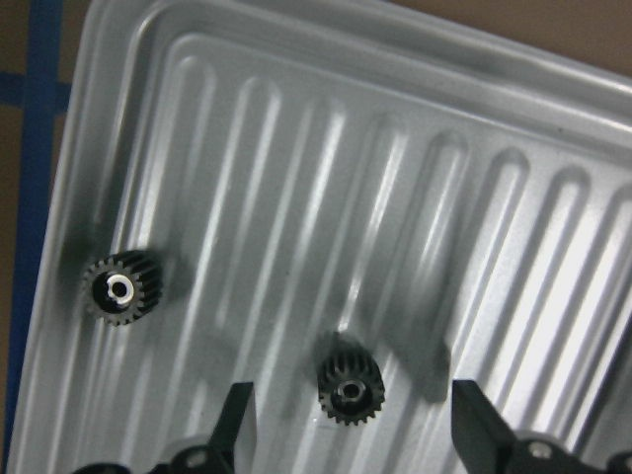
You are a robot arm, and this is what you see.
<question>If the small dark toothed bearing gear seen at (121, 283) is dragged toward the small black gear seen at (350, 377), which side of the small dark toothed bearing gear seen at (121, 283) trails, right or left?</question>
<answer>left</answer>
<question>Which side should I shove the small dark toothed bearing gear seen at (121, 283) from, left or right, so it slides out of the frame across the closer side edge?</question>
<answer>right</answer>
